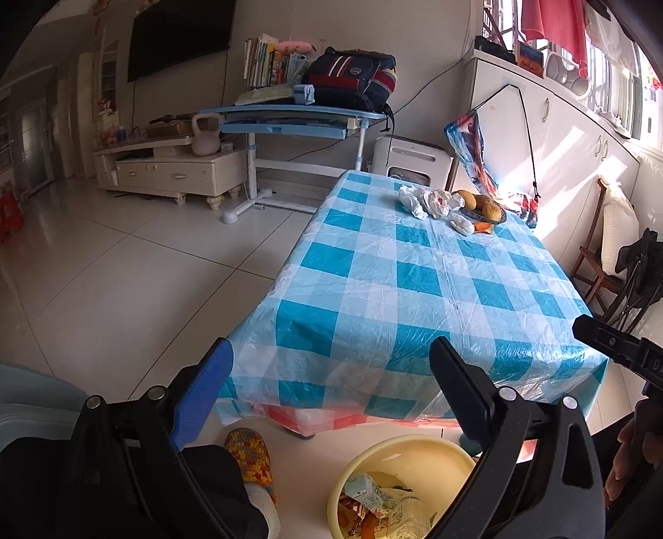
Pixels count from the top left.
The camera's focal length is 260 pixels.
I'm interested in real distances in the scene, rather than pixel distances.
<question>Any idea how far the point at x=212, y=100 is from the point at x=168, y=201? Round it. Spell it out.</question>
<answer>Seventy-four centimetres.</answer>
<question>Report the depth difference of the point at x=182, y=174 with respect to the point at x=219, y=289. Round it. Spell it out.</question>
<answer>Thirty-seven centimetres.</answer>
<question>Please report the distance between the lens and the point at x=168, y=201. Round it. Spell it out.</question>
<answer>One hundred forty centimetres.</answer>
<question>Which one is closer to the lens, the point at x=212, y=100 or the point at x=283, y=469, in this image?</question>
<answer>The point at x=283, y=469.</answer>
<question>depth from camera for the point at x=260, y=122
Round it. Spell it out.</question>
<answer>Ninety-one centimetres.</answer>
